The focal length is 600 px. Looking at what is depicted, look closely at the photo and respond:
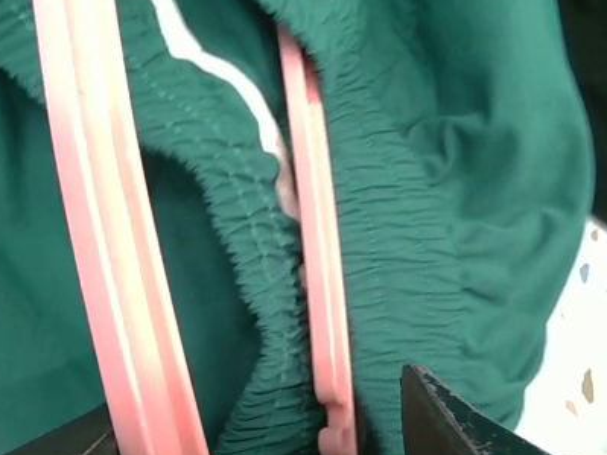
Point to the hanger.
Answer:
(113, 295)

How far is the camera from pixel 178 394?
9.8 centimetres

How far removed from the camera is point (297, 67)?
18.4 centimetres

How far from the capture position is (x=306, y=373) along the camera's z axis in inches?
6.17

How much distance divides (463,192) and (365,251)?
5.6 centimetres

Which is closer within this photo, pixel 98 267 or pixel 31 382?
pixel 98 267

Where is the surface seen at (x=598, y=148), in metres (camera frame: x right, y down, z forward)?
(0.173, -0.046, 0.345)

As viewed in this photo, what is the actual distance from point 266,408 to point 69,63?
9.3 centimetres

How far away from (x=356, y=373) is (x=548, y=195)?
0.107 meters

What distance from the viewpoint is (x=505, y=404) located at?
0.663ft

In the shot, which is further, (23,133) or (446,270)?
(446,270)

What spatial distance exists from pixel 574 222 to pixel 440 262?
0.213 ft

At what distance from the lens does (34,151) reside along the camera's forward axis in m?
0.173

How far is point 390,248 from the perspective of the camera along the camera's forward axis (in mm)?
192

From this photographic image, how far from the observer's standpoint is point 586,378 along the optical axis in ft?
0.994

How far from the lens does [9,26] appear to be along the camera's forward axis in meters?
0.161

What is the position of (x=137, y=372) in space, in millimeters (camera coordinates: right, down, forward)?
(-27, 23, 94)

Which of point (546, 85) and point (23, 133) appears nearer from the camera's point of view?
point (23, 133)
